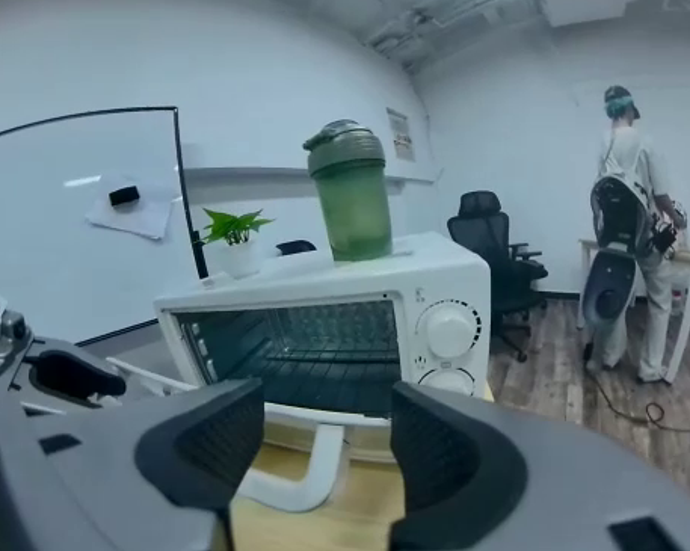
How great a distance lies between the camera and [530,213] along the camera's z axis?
7.018 feet

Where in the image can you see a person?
[656,286]

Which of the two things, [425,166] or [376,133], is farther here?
[425,166]

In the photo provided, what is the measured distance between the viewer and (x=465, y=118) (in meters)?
2.306

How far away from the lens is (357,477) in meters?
0.246

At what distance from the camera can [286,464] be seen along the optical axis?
27.6cm

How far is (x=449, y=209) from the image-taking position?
2.836 meters

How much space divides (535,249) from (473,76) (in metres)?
2.219

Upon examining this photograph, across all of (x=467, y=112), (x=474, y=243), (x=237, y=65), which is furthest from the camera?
(x=467, y=112)

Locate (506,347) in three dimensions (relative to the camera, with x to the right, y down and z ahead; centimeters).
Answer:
(130.2, 58.8, 159.4)

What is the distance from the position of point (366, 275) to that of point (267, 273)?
14.3 centimetres

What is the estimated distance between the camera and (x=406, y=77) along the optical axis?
240.2cm

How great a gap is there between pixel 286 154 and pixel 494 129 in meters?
2.479

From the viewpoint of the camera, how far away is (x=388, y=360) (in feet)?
1.464

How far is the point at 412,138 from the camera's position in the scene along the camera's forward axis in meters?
2.429

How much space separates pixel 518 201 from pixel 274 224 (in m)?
2.632

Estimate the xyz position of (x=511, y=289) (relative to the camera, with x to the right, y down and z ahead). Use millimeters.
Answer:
(1392, 121, 1685)
